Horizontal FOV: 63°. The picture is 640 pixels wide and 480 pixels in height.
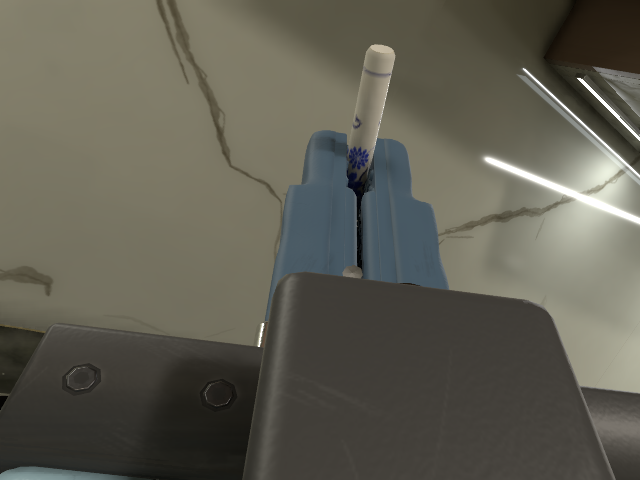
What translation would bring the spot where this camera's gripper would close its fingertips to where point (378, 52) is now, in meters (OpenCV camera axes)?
(0.004, -0.024, -0.037)

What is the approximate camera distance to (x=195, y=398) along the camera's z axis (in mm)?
67

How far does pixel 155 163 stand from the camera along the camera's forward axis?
59.6 cm

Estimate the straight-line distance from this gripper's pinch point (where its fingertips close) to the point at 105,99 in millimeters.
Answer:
471

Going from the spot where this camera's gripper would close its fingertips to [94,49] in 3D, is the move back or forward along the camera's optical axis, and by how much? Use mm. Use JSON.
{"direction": "forward", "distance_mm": 364}

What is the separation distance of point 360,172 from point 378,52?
0.105 ft

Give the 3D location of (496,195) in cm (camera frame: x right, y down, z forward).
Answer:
(30.2, -7.6, 88.8)

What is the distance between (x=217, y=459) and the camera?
62 mm

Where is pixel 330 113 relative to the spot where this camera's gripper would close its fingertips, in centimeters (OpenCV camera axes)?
(0.4, -14.5, 51.8)

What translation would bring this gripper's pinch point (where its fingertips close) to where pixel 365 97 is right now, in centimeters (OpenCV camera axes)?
(0.2, -1.5, -3.1)

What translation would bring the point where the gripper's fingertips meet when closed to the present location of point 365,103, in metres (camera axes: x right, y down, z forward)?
(0.002, -0.014, -0.030)

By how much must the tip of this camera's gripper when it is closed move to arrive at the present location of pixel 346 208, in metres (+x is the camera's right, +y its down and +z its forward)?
(-0.003, 0.012, -0.036)

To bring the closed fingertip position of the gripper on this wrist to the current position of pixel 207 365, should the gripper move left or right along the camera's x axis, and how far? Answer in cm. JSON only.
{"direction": "left", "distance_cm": 2.5}

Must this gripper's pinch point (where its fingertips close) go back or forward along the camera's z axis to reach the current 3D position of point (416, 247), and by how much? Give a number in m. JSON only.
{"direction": "back", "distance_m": 0.045}

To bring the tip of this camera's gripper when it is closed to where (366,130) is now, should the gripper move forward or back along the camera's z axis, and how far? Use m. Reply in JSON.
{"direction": "back", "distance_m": 0.026}

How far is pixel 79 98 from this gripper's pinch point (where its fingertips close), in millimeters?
472

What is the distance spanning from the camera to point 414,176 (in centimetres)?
78.5

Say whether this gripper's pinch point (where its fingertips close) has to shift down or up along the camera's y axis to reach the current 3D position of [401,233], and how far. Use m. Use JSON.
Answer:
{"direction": "down", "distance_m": 0.018}
